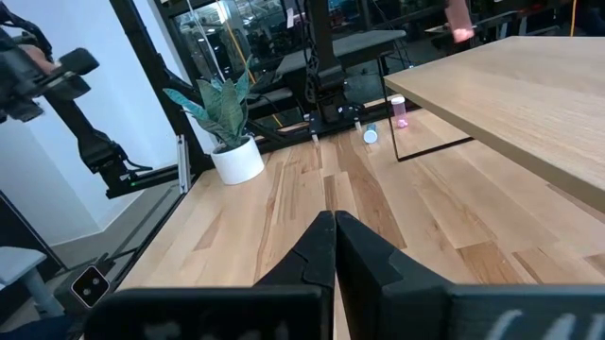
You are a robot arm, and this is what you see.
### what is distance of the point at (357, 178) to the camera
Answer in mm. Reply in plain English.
It's about 517 mm away.

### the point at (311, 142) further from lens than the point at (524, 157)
Yes

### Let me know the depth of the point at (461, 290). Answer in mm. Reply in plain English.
Maybe 36 mm.

